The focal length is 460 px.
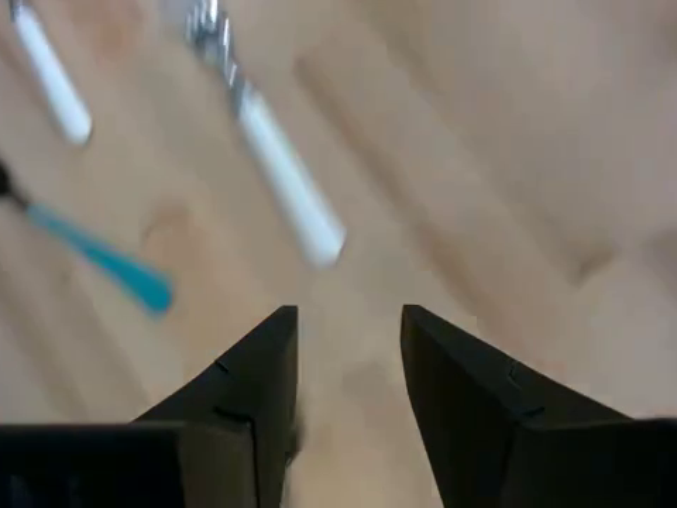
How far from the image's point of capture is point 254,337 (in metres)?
0.086

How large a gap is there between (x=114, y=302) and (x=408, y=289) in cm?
17.2

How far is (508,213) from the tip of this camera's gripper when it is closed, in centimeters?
11.4

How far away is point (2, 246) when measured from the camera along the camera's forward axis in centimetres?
28.9

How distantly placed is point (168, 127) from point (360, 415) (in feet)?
0.591

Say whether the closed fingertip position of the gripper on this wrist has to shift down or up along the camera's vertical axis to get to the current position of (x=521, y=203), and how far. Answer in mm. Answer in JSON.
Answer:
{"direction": "up", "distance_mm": 38}

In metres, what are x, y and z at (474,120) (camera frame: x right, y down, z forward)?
(0.058, -0.057, 0.197)

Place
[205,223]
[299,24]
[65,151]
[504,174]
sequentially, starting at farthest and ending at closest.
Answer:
1. [65,151]
2. [205,223]
3. [299,24]
4. [504,174]

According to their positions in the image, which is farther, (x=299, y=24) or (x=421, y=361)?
(x=299, y=24)

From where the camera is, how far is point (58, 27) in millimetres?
261

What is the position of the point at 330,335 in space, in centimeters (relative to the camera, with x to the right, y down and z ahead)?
(-0.4, 3.9, 22.5)

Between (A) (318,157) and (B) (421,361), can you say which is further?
(A) (318,157)

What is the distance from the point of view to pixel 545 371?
19.7cm

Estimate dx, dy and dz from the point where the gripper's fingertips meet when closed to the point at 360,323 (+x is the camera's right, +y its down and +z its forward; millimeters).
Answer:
(5, 16, 110)

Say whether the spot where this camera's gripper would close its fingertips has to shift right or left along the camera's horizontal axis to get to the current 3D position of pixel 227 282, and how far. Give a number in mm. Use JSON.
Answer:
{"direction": "left", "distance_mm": 63}

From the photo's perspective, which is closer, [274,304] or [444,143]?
[444,143]

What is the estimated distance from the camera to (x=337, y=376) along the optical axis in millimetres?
226

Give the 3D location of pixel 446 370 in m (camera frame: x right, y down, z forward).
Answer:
(0.018, 0.020, 0.079)

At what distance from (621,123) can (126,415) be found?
29.2cm

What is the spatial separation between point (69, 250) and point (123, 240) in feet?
0.140

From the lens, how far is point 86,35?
0.837 ft

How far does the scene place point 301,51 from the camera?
8.56 inches

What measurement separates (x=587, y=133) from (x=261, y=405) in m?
0.177

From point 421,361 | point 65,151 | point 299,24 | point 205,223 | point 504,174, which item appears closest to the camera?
point 421,361

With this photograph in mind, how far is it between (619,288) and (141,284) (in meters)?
0.235

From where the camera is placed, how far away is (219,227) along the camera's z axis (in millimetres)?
239

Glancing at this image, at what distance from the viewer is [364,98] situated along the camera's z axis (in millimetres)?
210
